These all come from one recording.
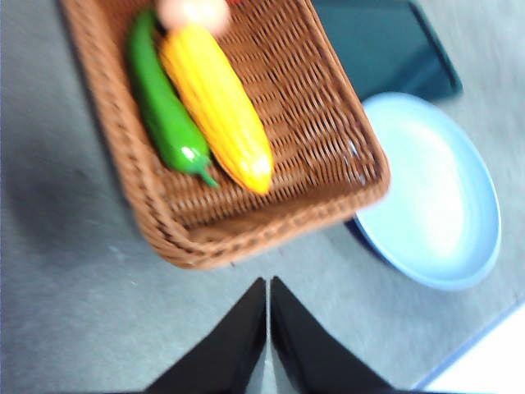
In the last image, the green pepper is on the left.
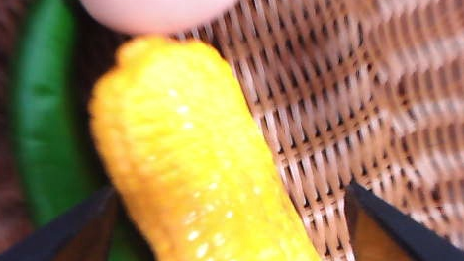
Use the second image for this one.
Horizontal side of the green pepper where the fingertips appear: right
